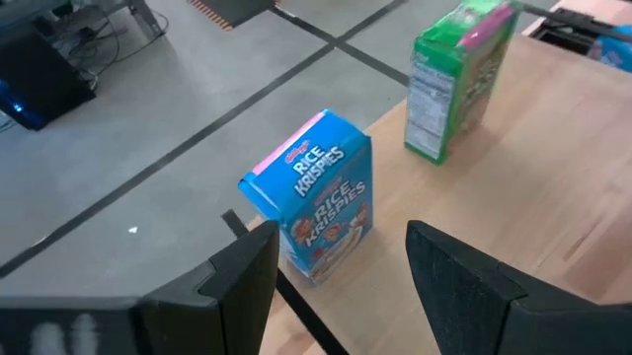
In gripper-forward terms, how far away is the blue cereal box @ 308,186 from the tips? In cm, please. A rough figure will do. The blue cereal box @ 308,186 is 6 cm ahead.
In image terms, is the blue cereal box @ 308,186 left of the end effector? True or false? true
